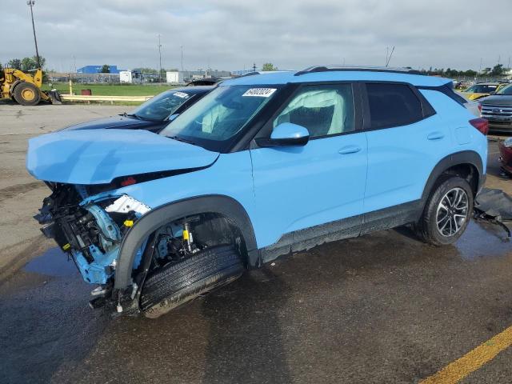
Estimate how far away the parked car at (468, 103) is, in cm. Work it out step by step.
Endpoints: (455, 91), (481, 114)
True size ≈ 37.0 cm
Size in pixels = √((481 − 455)² + (114 − 91)²) = 35 px
Focal length ≈ 420 px
Depth = focal length × true size / size in pixels = 420 × 37.0 / 35 = 444.0 cm
